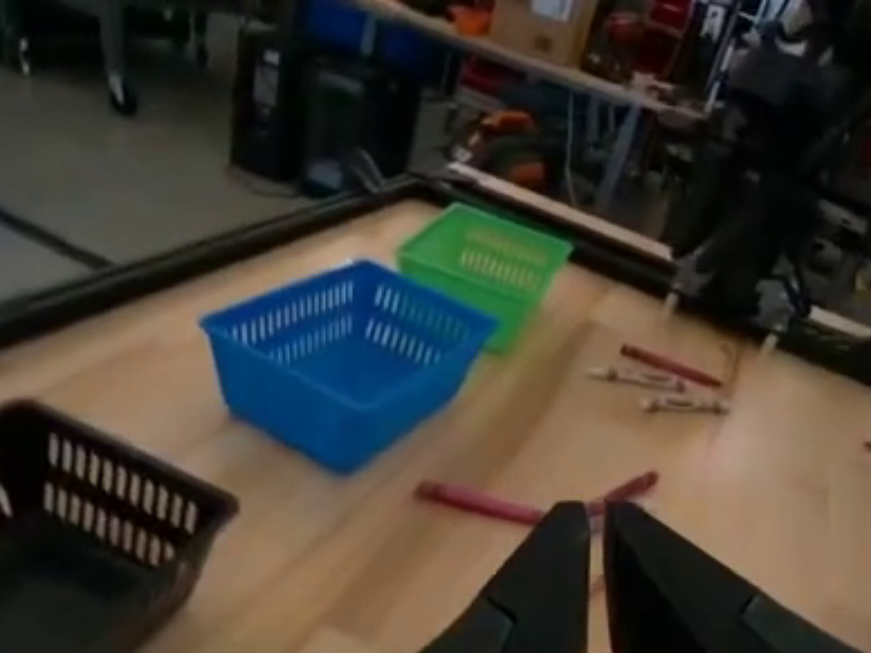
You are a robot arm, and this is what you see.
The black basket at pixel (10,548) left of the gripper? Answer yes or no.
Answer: yes
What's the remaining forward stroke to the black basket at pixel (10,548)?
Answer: approx. 16.7 centimetres
